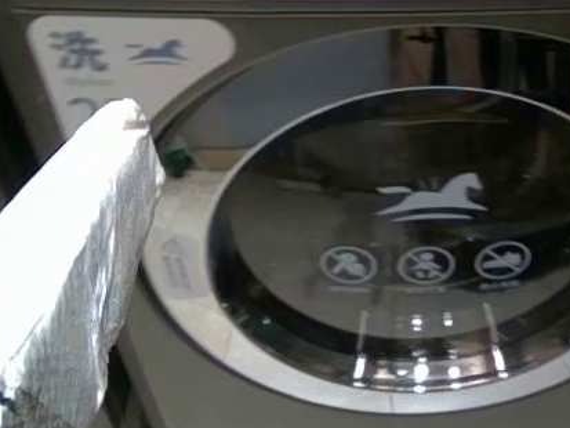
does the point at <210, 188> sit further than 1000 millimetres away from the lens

No

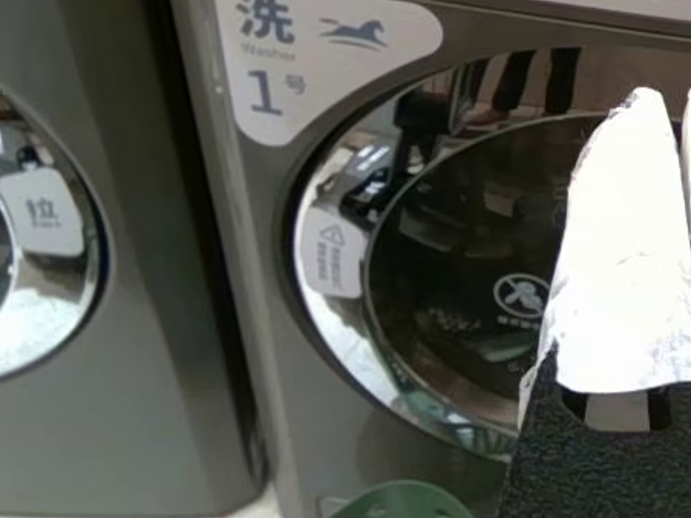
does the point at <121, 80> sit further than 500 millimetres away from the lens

Yes

